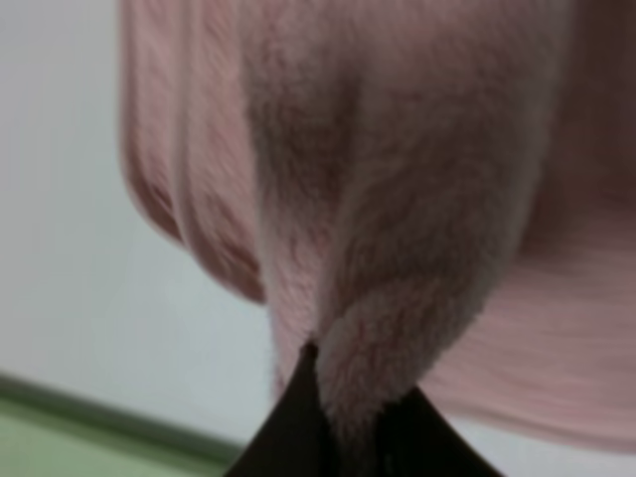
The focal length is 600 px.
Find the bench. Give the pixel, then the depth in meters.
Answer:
(60, 199), 0.223 meters

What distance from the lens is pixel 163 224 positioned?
198 mm

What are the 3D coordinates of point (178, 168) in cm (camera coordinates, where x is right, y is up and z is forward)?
(-4.3, 2.2, 18.1)

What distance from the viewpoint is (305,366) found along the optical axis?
109 millimetres

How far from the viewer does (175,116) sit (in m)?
0.176

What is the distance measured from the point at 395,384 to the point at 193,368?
160 mm

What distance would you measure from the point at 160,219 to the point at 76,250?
0.056m

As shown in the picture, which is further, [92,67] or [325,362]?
[92,67]

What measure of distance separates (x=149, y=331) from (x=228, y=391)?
40 millimetres

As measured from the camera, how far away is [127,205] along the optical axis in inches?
8.47

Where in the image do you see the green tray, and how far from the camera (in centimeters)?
(60, 437), 28.7 centimeters

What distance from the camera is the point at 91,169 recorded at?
0.696 ft

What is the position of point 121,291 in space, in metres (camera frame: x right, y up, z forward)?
(-0.079, -0.019, 0.236)

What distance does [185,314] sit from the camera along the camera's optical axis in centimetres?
23.2

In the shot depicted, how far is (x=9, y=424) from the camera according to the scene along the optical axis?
0.960ft

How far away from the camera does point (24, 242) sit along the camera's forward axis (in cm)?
23.9

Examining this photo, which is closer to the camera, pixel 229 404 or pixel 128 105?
pixel 128 105

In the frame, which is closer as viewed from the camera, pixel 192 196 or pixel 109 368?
pixel 192 196
